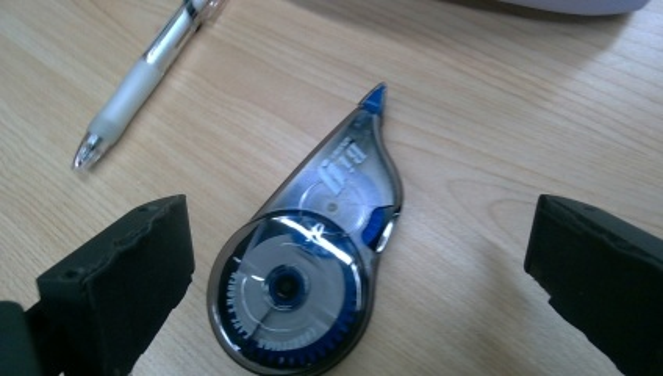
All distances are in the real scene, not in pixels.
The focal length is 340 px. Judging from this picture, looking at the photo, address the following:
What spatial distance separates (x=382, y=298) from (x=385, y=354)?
16mm

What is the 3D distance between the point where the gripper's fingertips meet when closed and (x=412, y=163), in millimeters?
29

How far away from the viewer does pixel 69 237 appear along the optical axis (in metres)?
0.131

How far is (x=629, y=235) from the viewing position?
0.212 ft

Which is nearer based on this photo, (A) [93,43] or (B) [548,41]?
(B) [548,41]

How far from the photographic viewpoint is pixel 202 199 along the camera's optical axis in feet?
0.426

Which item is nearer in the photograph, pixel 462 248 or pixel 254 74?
pixel 462 248

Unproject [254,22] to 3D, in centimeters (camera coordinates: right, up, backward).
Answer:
(-3.7, 8.0, -16.4)

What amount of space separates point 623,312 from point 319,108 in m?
0.111

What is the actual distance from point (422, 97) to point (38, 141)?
0.169m

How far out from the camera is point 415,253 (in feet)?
0.369

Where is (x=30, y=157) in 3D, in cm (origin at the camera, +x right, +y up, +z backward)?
(-13.2, 1.3, -14.9)

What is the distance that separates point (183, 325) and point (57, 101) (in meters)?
0.128

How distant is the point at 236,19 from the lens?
166 millimetres

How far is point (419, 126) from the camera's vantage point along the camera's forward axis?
13.1 centimetres

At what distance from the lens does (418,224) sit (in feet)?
0.380

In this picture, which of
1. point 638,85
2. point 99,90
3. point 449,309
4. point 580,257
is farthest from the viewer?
point 99,90

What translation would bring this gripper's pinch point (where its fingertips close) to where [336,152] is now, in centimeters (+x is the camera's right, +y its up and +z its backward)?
(-0.7, 1.8, -0.1)

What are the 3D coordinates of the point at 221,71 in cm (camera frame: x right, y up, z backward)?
(-5.0, 5.3, -15.4)

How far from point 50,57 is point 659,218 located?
0.267 metres

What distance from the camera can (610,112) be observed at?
0.123 m

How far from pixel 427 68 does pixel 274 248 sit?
96 mm

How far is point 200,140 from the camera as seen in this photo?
141 millimetres

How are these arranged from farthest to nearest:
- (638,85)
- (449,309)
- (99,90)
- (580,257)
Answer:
(99,90) → (638,85) → (449,309) → (580,257)

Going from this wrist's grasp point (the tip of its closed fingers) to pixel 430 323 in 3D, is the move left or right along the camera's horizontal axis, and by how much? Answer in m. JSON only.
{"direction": "right", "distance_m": 0.022}

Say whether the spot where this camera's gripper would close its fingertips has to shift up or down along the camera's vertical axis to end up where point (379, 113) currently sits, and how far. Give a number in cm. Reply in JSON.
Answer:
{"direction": "up", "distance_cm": 3.3}

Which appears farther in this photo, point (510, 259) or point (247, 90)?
point (247, 90)
